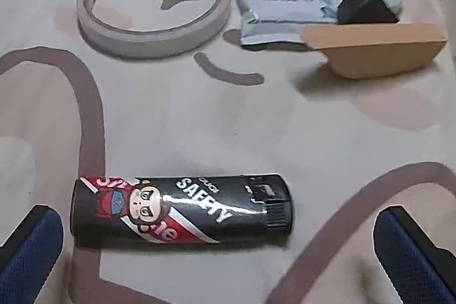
the black lighter @ (x=241, y=208) grip opening - 2.4 cm
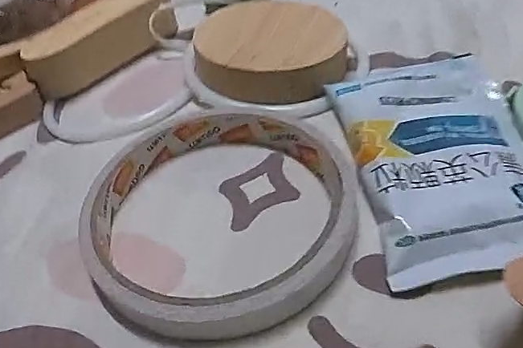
the tape roll @ (x=234, y=315) grip opening - 8.6 cm
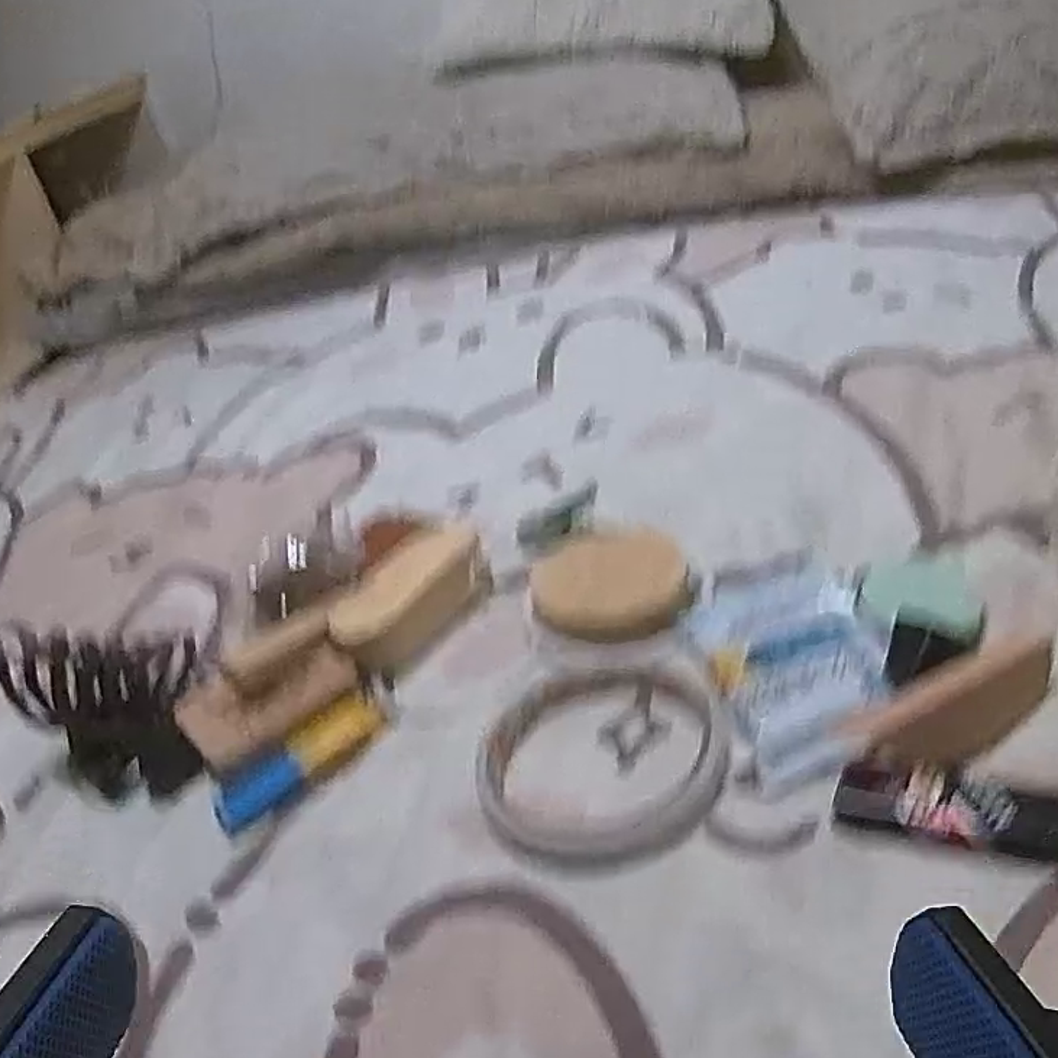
the round wooden lid @ (x=611, y=585) grip opening - 6.6 cm
